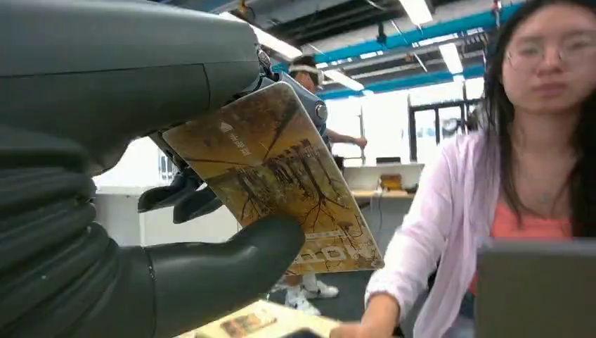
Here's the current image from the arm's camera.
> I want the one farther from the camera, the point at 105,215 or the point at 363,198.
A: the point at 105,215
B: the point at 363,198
B
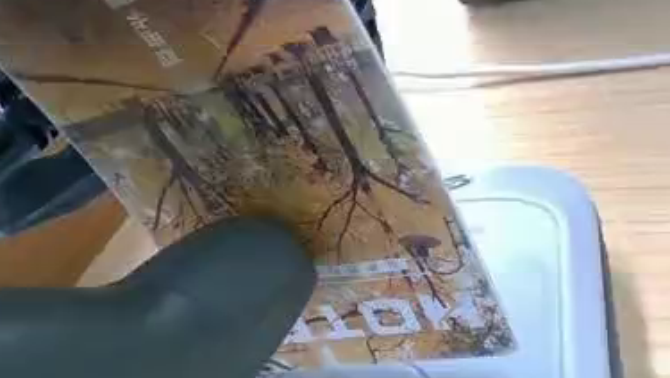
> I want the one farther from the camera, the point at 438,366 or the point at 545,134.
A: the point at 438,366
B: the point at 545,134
B
